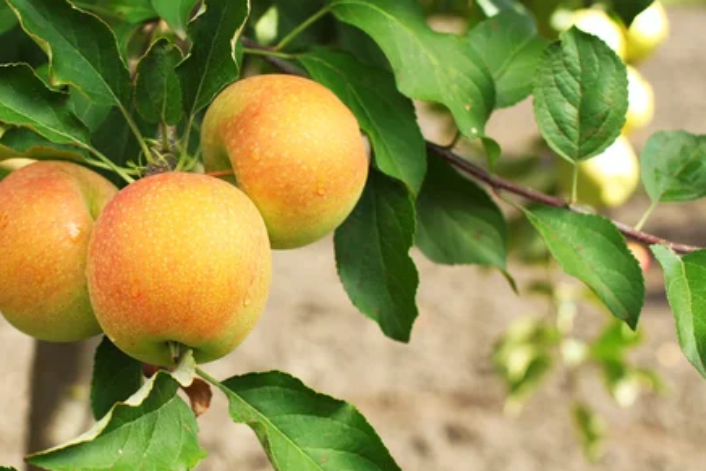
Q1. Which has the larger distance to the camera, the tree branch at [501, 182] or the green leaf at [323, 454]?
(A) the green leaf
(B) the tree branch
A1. (B)

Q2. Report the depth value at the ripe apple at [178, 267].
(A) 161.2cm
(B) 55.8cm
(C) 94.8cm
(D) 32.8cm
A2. (B)

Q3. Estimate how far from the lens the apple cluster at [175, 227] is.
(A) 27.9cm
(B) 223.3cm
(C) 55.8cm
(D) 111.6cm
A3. (C)

